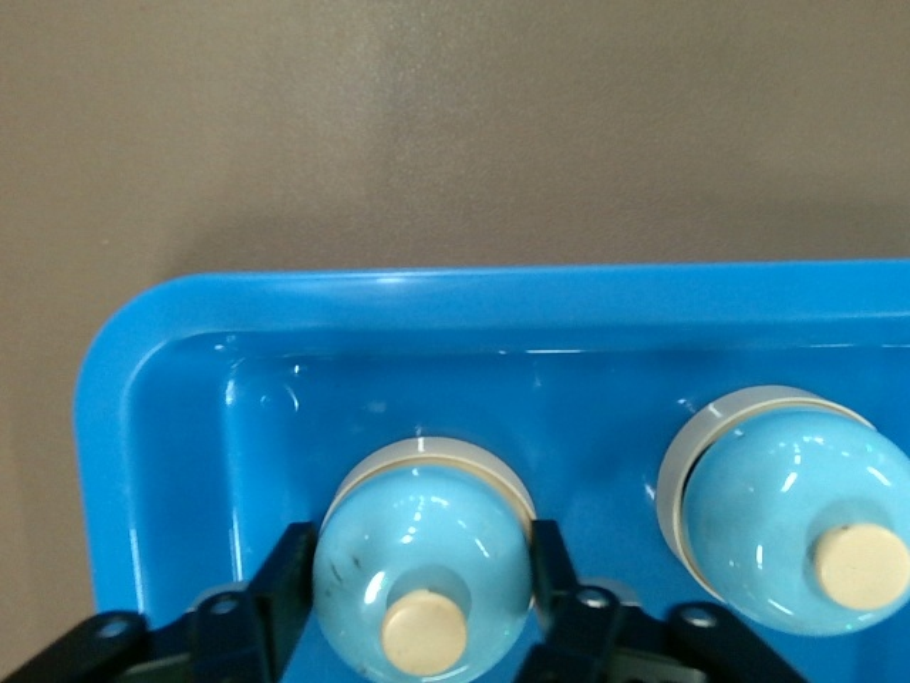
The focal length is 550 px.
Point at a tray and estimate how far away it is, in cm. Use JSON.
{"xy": [142, 427], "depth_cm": 13.7}
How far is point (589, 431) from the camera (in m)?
0.164
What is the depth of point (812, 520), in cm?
12.7
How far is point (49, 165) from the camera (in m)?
0.156
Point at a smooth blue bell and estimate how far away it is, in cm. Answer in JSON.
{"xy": [425, 547], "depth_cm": 12.5}
